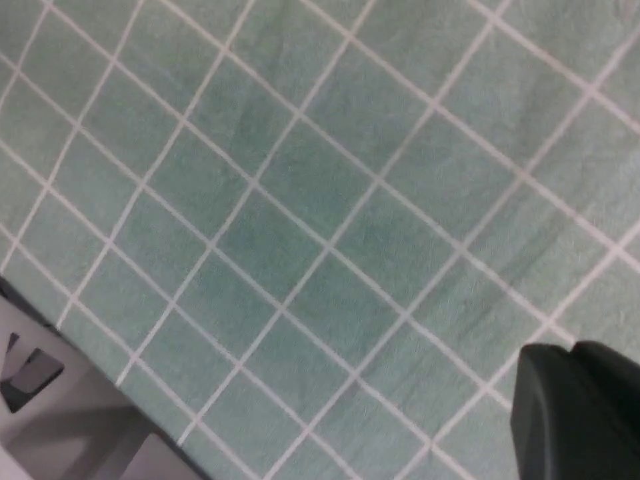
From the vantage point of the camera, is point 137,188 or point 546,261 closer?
point 546,261

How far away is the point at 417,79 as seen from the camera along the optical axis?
27.1 cm

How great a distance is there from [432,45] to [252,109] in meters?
0.090

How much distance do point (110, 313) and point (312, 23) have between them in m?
0.195

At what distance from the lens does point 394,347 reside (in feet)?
0.953

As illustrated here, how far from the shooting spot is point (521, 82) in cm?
25.5

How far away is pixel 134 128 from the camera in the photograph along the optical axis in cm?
32.1

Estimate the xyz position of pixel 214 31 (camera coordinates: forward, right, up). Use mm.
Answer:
(299, -52, 103)

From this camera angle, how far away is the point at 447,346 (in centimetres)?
28.2

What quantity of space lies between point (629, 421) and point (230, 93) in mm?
247

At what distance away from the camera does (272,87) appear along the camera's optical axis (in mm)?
293

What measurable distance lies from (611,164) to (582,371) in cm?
17.0

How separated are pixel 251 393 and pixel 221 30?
18.7cm

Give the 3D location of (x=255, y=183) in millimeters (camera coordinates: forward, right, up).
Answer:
(302, -33, 28)

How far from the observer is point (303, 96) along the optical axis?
0.288 metres

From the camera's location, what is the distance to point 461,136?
0.266m

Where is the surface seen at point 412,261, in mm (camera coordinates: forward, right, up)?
(281, 43, -10)

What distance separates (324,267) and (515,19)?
0.454ft

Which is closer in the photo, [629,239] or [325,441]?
[629,239]

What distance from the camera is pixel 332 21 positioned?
280mm
